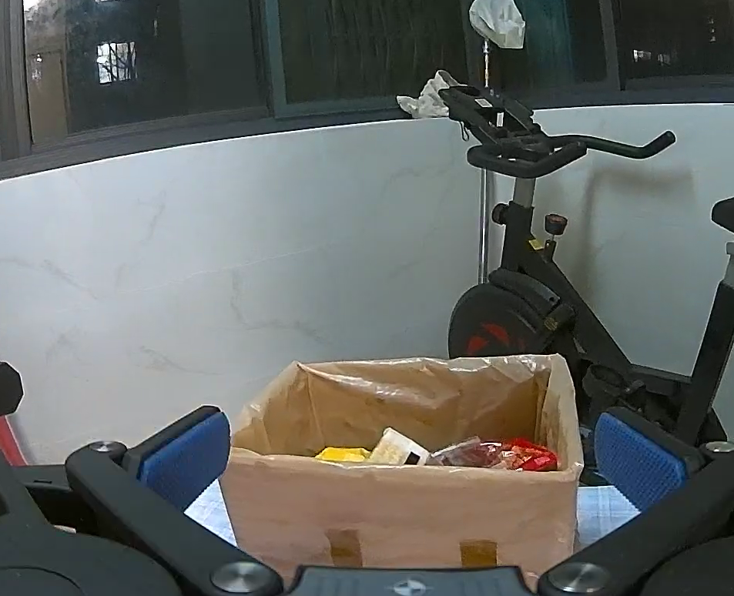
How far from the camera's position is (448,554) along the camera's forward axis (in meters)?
0.42

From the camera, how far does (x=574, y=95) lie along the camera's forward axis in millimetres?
1519

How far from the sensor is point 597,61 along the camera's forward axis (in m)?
1.47

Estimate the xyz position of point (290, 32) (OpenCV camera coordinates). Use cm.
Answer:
(-22.9, -76.0, 152.6)

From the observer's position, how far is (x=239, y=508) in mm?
470

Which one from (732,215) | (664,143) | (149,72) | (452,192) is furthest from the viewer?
(452,192)

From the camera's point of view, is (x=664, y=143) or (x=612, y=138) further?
(x=612, y=138)

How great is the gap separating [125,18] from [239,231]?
0.66 metres

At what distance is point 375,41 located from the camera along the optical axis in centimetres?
167.7

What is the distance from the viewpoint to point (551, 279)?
1319 millimetres

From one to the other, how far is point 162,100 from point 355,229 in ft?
2.06

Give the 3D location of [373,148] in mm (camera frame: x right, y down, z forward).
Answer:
(17, -411, 1545)

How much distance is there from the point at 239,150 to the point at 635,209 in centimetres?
100.5

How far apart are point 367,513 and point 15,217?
1082 millimetres

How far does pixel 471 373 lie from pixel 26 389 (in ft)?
3.53

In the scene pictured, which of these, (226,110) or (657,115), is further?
(226,110)

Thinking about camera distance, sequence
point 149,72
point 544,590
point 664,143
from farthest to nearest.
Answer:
point 149,72 → point 664,143 → point 544,590

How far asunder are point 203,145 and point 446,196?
74.0 cm

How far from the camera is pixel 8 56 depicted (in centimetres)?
113.7

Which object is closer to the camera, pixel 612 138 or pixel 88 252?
pixel 88 252

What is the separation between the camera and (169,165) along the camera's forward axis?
49.94 inches

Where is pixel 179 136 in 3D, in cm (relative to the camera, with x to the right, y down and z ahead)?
(-47.8, -40.2, 136.3)

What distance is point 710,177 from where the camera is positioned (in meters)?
1.13
